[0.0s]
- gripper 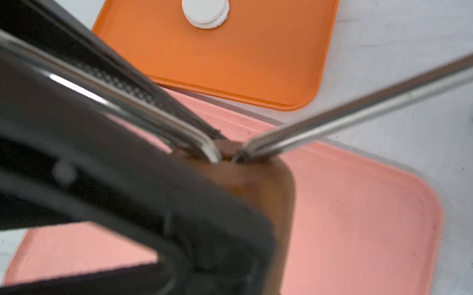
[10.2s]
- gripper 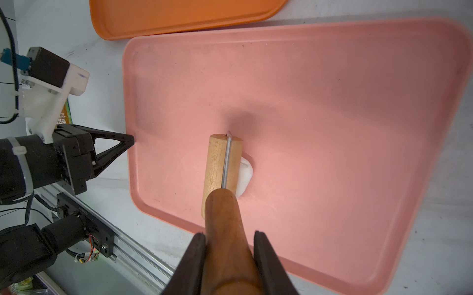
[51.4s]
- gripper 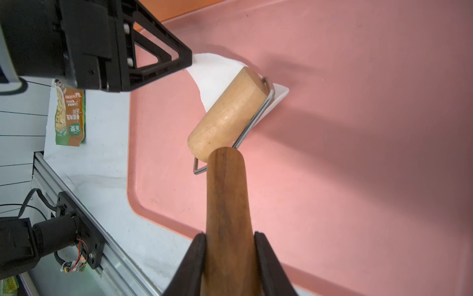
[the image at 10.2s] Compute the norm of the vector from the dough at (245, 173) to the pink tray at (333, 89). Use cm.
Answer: 12.9 centimeters
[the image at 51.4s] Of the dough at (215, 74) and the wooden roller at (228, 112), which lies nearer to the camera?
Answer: the wooden roller
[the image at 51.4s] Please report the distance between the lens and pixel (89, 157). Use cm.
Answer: 34.4 centimeters
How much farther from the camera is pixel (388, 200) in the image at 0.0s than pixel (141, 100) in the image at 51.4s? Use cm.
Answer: 5.1 centimeters
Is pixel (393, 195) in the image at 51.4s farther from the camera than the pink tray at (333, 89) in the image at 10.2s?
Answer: nope
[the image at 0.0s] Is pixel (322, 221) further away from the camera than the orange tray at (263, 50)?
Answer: nope
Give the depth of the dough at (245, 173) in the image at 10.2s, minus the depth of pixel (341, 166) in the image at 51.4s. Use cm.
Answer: 5.5 centimeters
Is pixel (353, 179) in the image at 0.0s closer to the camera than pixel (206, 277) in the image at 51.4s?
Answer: nope
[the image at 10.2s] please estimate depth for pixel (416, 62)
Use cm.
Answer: 14.7 centimeters
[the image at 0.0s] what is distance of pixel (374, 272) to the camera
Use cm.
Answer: 30.2 centimeters
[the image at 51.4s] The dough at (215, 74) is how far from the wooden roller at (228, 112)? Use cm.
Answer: 7.4 centimeters
